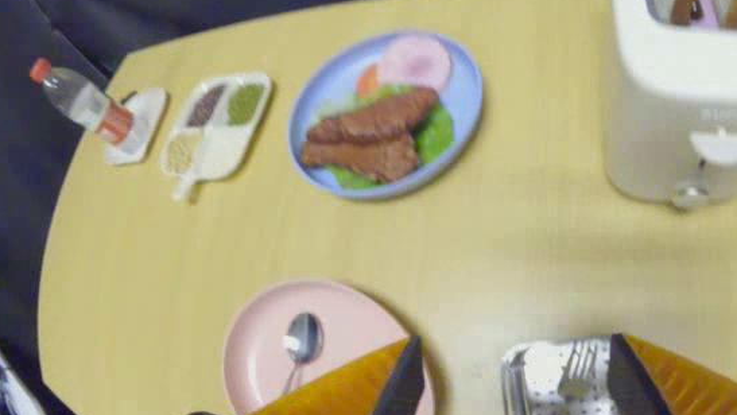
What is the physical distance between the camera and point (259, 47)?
23.07 inches

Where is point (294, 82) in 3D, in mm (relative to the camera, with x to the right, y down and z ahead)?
(-100, -171, 520)

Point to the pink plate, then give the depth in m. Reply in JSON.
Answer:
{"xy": [342, 328], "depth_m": 0.359}

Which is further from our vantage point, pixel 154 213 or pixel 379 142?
pixel 154 213

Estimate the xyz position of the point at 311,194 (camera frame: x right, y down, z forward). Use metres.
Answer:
(-0.058, -0.013, 0.438)

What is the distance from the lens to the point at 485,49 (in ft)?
1.400

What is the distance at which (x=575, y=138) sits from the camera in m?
0.347

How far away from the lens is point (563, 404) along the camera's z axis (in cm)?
26.0

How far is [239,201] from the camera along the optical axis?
0.476 meters

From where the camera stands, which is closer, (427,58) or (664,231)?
(664,231)

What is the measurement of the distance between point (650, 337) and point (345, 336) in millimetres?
242

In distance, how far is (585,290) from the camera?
11.67 inches

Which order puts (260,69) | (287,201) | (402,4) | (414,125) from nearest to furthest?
(414,125)
(287,201)
(402,4)
(260,69)

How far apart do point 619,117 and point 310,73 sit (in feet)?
1.272

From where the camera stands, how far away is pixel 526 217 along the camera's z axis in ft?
1.117

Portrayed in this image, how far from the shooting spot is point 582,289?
0.977 feet

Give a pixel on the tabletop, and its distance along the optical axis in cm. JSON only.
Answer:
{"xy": [504, 245], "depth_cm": 33.9}

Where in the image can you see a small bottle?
[80, 99]

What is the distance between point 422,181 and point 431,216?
3.7cm

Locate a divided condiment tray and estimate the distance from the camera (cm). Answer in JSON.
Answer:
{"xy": [218, 128], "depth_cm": 51.0}

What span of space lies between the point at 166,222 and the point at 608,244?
1.641 feet
